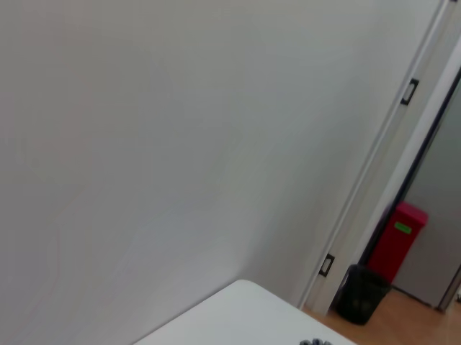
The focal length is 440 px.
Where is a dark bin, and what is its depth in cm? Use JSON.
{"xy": [360, 293], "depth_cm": 242.6}
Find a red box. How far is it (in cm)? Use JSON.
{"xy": [398, 241], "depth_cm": 269.0}
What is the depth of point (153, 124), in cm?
37.3
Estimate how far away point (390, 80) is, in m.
1.08
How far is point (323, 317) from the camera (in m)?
2.42
